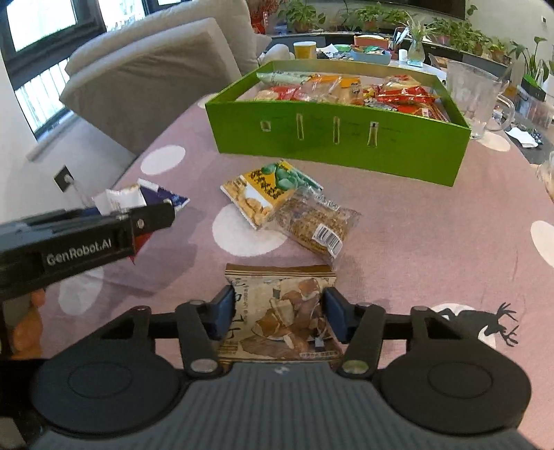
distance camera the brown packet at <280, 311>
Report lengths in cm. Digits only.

12.6

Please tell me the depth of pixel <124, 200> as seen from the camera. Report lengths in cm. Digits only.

15.5

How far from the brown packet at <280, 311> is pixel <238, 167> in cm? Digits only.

20.0

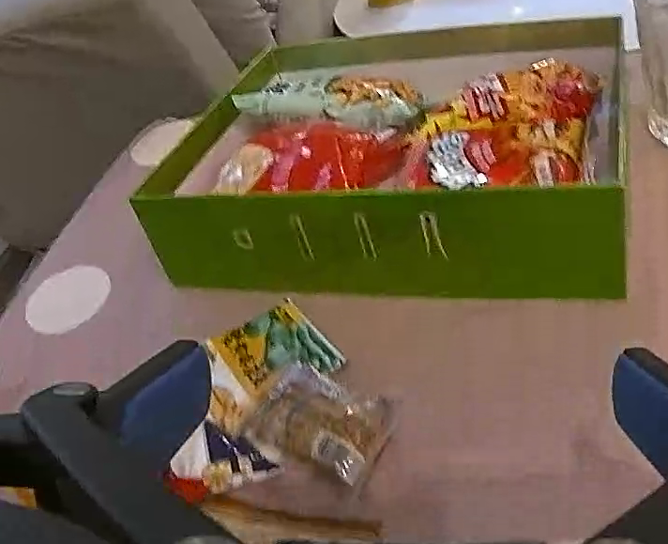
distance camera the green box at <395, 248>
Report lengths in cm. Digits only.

35.2

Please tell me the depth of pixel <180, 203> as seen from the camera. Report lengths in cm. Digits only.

38.9

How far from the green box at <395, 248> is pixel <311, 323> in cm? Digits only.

6.7

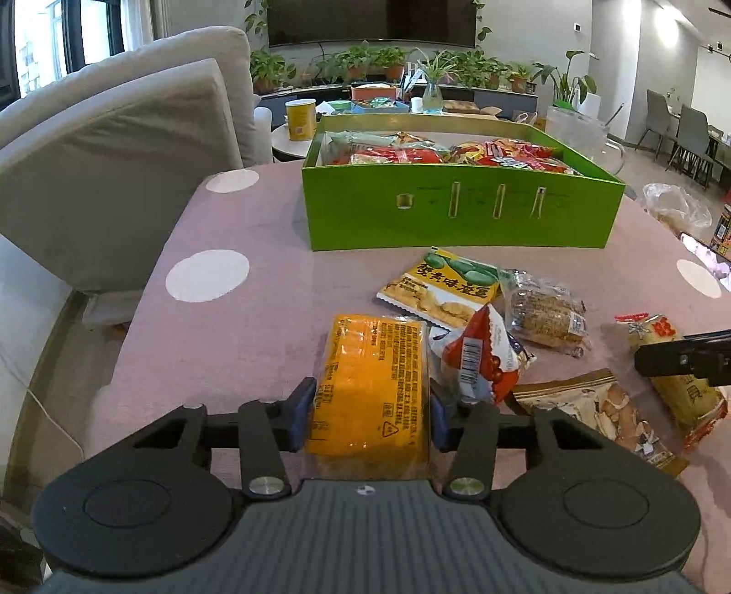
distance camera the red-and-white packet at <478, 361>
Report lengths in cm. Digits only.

14.3

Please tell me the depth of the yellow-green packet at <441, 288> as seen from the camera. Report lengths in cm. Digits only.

21.4

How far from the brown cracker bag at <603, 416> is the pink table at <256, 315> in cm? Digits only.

21.3

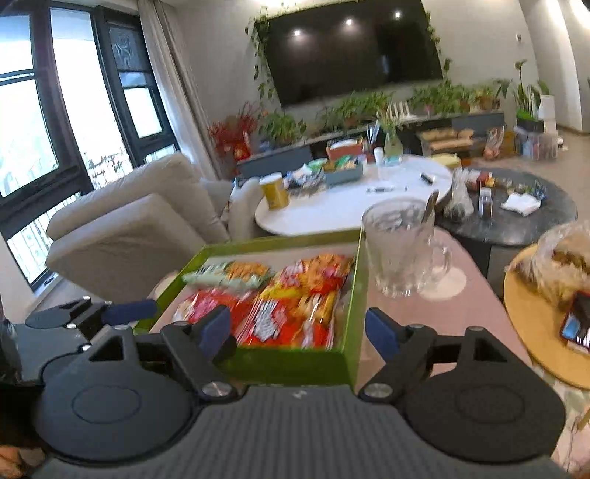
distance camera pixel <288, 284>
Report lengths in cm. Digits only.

34.4

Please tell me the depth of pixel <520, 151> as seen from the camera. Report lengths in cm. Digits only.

185.9

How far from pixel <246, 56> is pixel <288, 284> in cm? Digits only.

254.6

